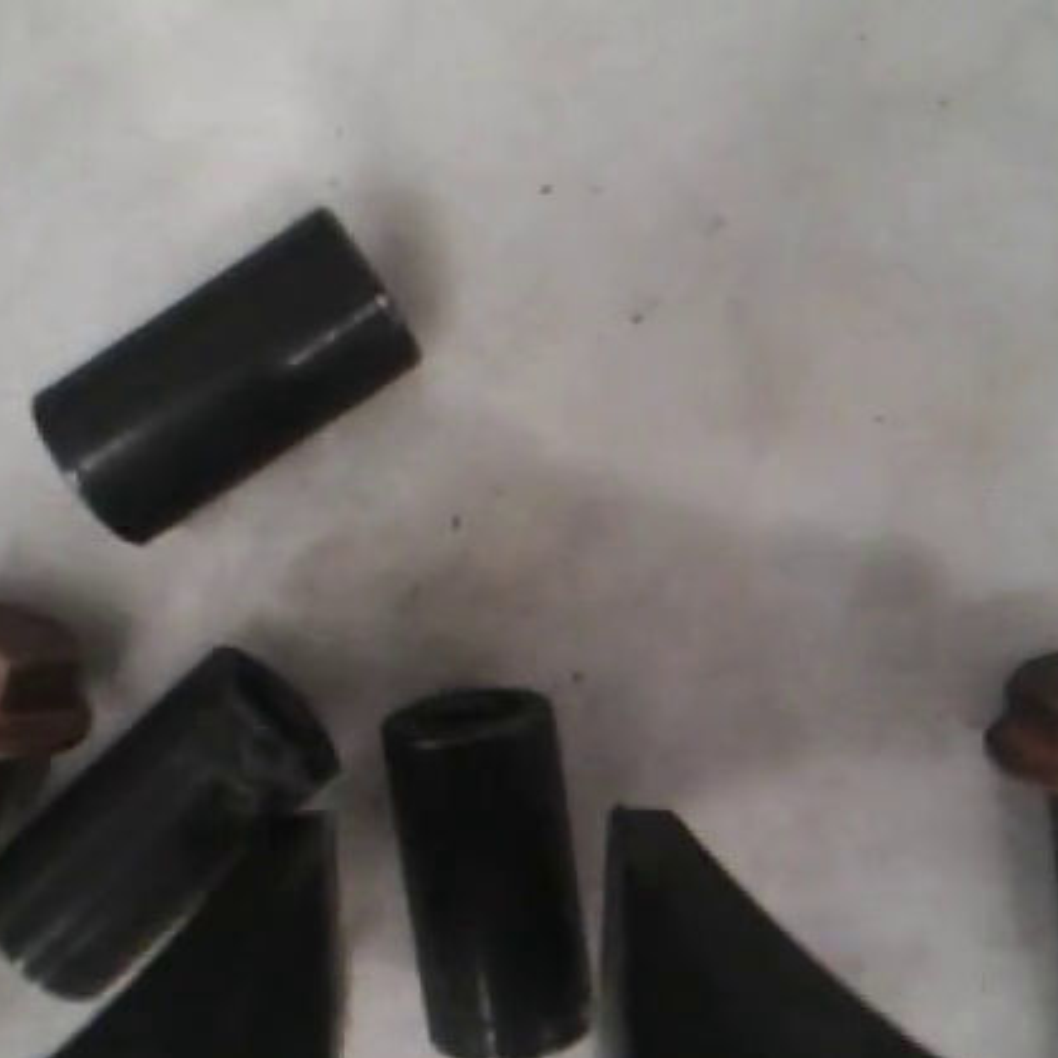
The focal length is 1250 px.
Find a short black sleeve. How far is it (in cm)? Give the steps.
Pixel: (487, 871)
Opposite edges: (407, 888), (575, 864)
Span in pixels = sqrt((575 - 407)**2 + (888 - 864)**2) = 170 px
Physical span ~ 1.7 cm
Depth = focal length * physical span / span in pixels = 1250 * 1.7 / 170 = 12.5 cm
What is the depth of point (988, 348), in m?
0.135
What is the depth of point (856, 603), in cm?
13.8
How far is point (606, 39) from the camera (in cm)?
12.9
